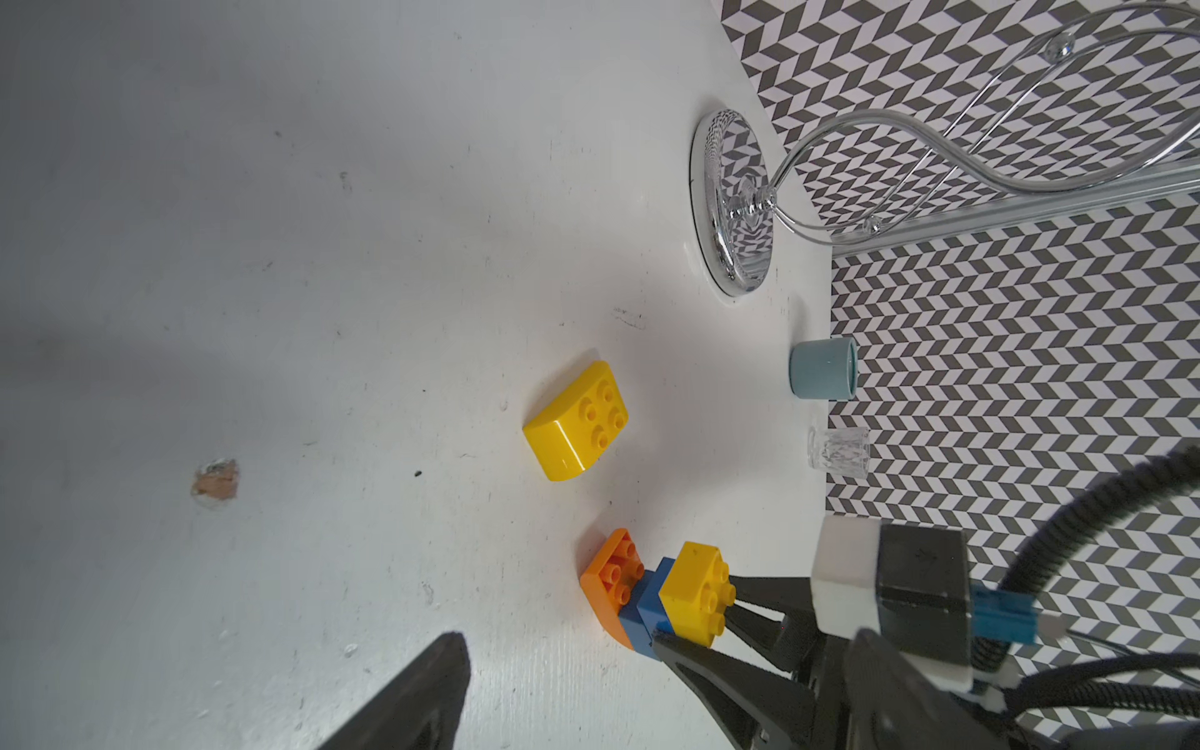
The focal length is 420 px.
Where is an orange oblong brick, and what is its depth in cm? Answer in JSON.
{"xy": [614, 571], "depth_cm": 24.3}
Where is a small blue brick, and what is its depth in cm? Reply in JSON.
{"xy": [652, 610], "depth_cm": 23.0}
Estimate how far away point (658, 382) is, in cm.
31.4
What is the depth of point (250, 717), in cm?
12.6
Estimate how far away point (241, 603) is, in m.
0.125
